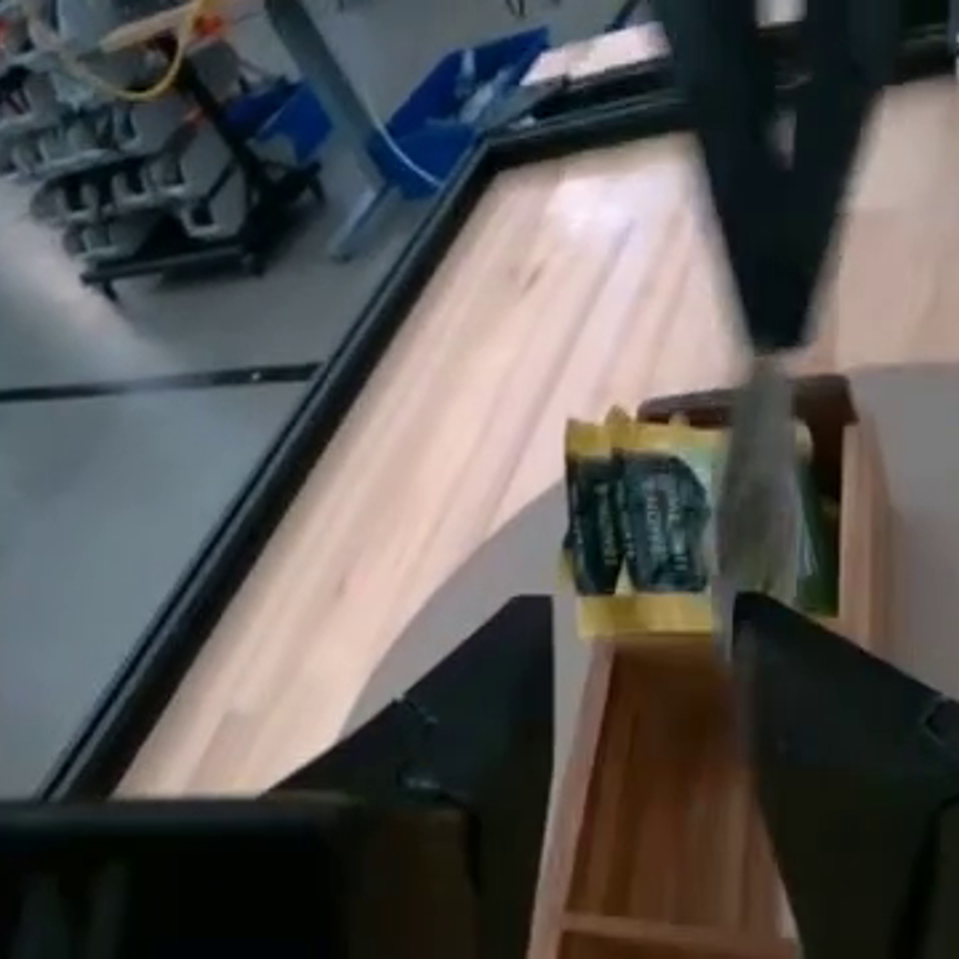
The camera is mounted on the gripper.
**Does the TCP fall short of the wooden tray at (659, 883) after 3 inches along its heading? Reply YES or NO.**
YES.

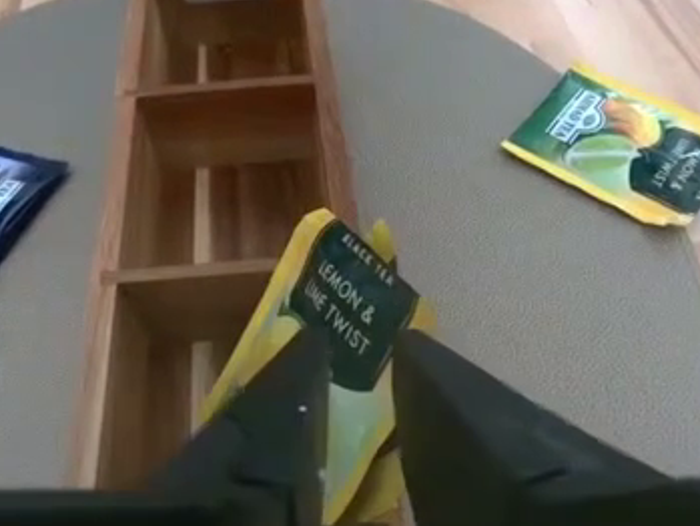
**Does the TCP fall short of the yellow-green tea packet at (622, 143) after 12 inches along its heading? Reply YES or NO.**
NO.

